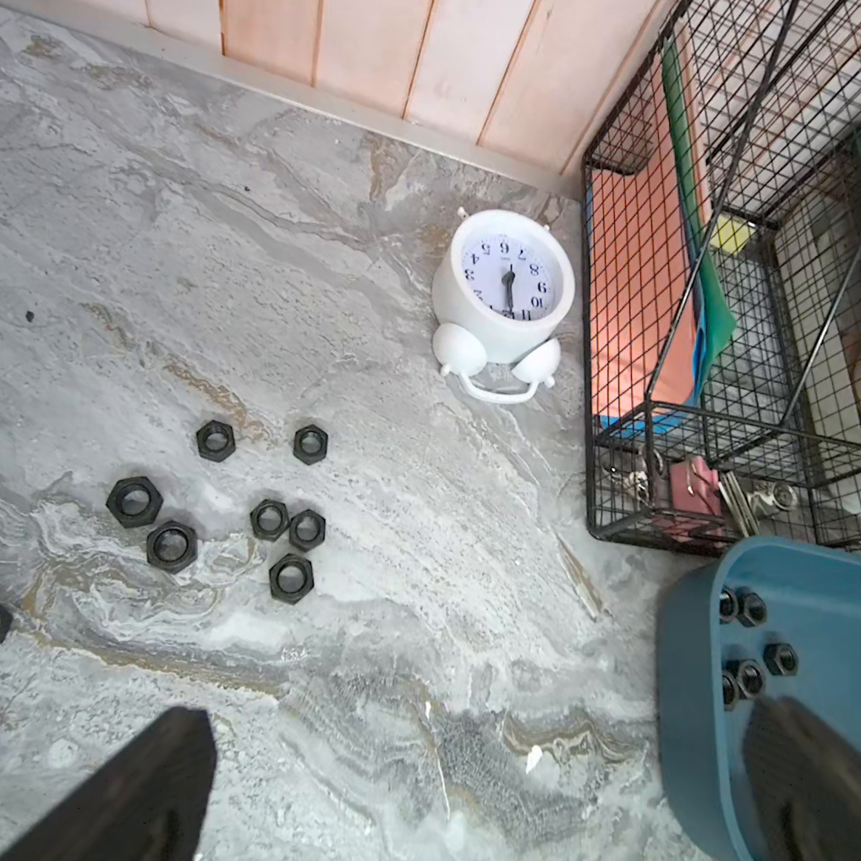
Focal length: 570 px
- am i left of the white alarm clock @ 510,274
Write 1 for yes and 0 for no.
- 1
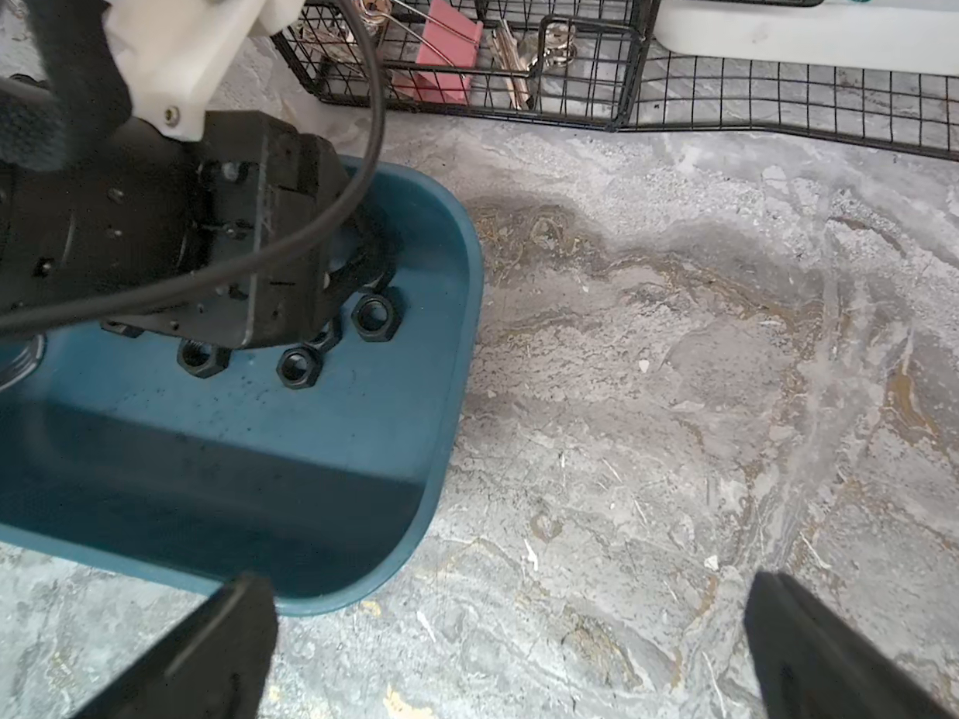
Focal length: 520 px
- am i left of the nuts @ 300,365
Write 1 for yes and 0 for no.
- 0
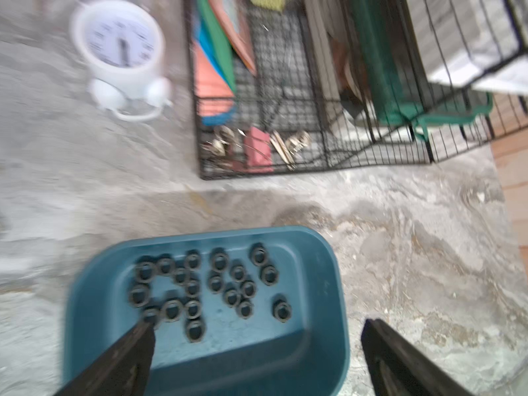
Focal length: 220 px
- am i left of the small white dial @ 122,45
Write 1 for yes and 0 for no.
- 0
